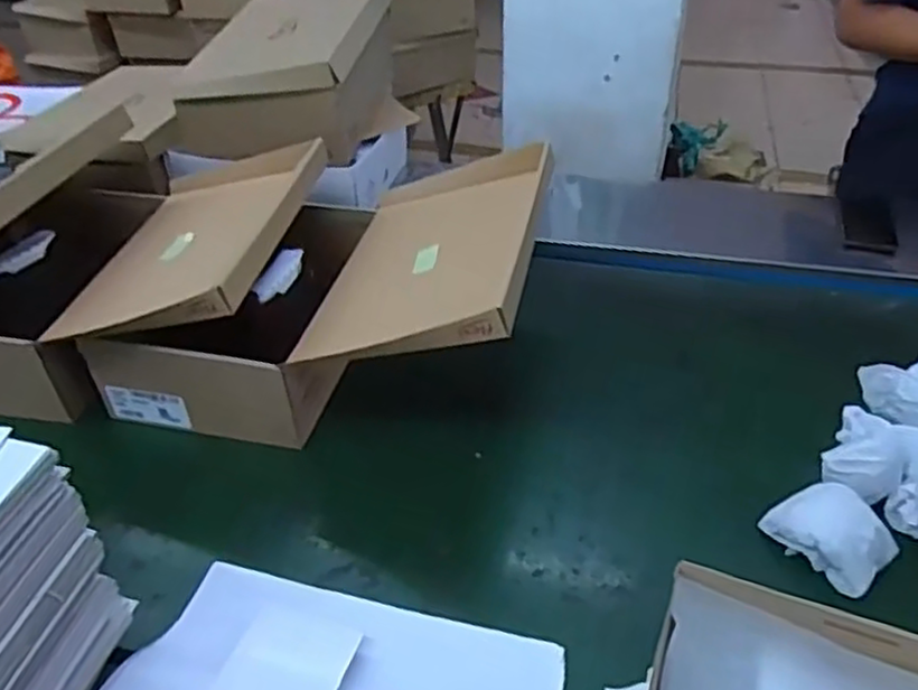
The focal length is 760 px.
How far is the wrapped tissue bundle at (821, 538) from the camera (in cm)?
74.1
